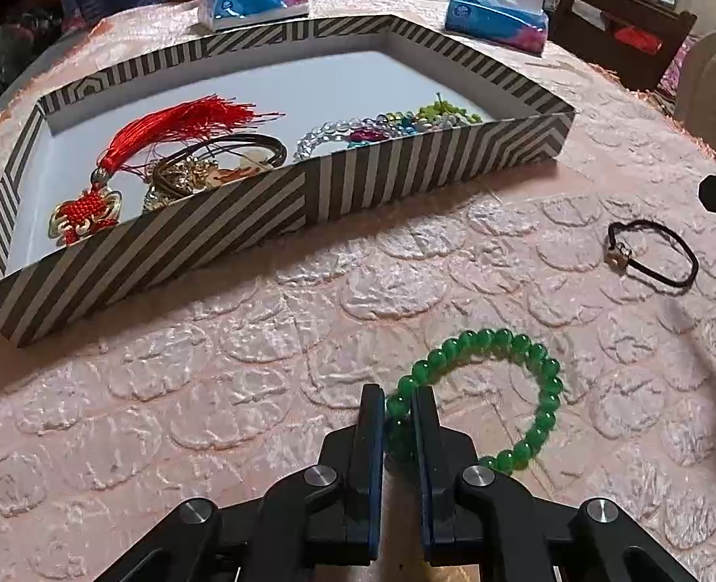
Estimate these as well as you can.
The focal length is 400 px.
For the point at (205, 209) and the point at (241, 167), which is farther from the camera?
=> the point at (241, 167)
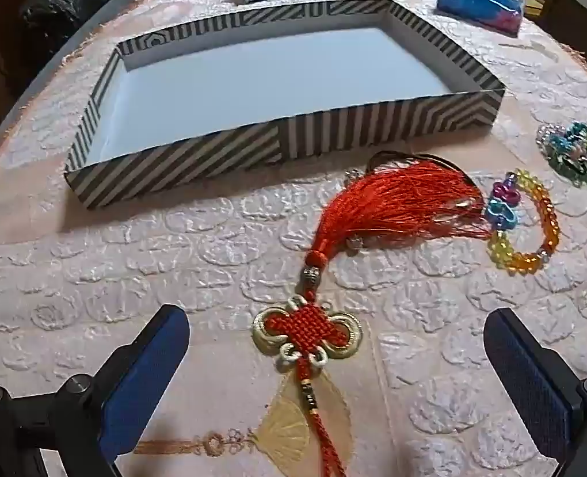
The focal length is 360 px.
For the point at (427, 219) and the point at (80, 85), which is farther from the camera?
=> the point at (80, 85)
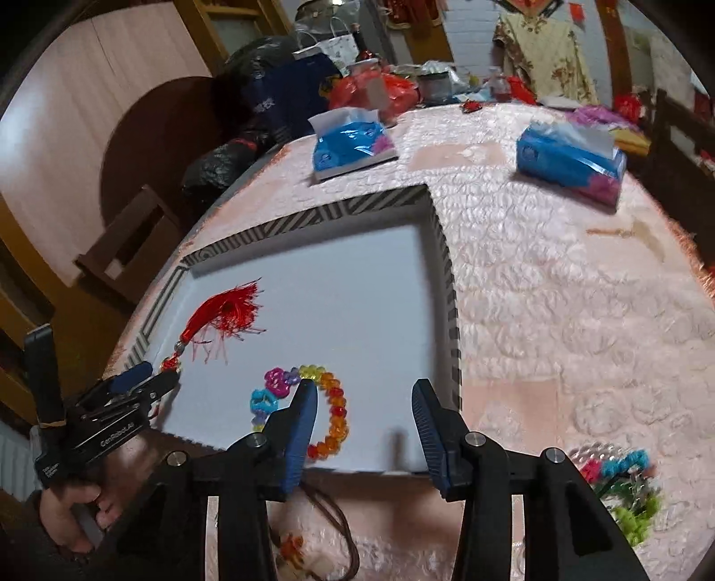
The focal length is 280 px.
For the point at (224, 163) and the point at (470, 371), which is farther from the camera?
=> the point at (224, 163)
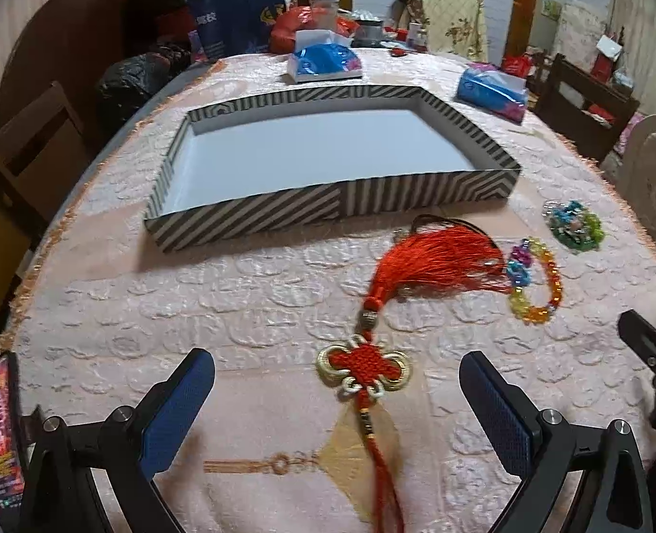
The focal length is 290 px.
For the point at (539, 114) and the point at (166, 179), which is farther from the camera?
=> the point at (539, 114)
